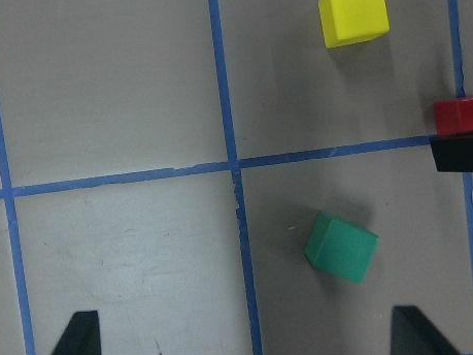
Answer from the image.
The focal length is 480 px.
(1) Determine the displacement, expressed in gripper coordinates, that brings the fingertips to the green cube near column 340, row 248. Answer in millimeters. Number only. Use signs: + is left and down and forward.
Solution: (-114, 71, 288)
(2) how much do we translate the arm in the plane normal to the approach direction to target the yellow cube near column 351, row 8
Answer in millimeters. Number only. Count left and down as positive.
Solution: (-122, -153)
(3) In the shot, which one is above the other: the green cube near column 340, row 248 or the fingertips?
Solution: the green cube near column 340, row 248
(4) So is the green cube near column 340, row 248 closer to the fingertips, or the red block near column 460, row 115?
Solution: green cube
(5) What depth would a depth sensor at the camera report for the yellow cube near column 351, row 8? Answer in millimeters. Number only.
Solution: 445
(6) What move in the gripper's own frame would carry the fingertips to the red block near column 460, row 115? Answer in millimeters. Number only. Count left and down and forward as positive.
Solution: (-226, -55, 299)
